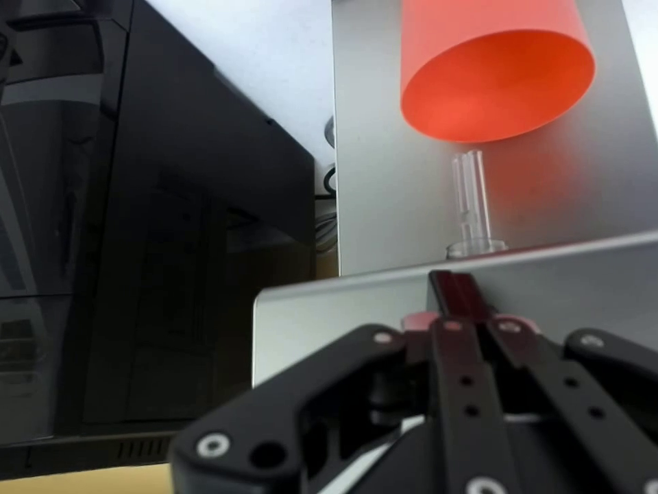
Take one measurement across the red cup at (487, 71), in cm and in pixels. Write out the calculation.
Real size ≈ 8.4 cm
Endpoints: (401, 71), (594, 71)
Apparent size = 594 − 401 = 193 px
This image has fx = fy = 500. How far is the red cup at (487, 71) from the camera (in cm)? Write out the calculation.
Depth = focal length × real size / apparent size = 500 × 8.4 / 193 = 21.8 cm
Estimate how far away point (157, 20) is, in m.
0.39
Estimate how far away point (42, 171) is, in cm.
31.5
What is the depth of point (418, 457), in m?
0.09
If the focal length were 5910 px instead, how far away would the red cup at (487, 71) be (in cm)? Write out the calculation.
Depth = focal length × real size / apparent size = 5910 × 8.4 / 193 = 257.2 cm
